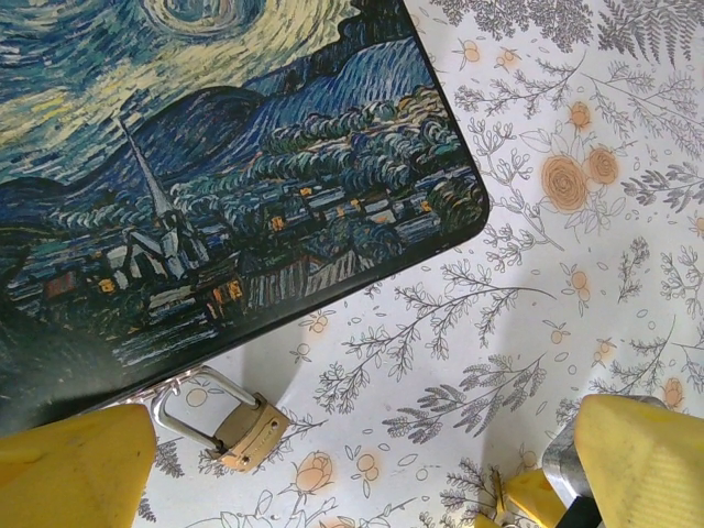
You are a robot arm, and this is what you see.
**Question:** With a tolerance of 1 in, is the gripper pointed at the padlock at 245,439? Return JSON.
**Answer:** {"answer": false}

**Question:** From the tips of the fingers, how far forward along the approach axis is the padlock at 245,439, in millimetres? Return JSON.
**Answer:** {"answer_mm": 53}

